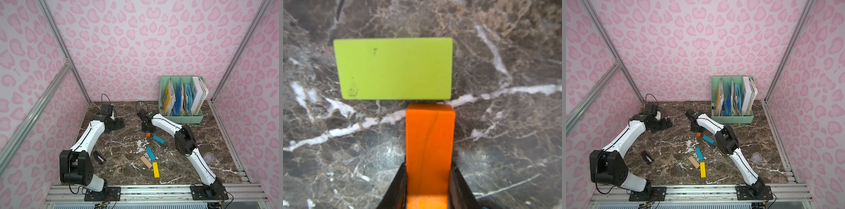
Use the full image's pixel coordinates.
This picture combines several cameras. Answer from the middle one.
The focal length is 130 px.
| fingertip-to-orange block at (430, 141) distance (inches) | 1.3 |
